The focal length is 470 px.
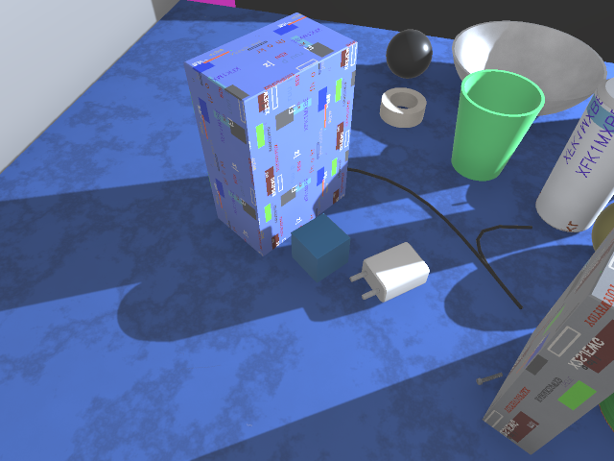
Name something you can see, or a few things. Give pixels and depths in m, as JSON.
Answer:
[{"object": "box", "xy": [275, 125], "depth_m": 0.322}, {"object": "plug", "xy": [392, 272], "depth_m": 0.371}, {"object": "bowl", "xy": [532, 60], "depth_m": 0.587}]

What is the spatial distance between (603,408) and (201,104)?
349 mm

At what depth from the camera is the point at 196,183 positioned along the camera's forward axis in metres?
0.468

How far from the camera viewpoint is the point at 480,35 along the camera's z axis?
0.582 metres

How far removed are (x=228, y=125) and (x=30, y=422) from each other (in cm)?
24.1

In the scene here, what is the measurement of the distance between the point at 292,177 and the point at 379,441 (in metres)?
0.202

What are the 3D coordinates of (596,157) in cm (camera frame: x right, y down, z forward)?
(22.8, -5.8, 36.0)

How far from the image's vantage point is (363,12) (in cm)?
88.6

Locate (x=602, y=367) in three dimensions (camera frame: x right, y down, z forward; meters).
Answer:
(0.139, 0.064, 0.215)

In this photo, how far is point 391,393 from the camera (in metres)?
0.331

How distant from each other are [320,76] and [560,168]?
227 mm

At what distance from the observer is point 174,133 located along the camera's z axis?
0.518 m

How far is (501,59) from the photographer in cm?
59.4

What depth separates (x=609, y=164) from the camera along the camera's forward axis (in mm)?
359

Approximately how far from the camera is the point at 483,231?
1.388 ft
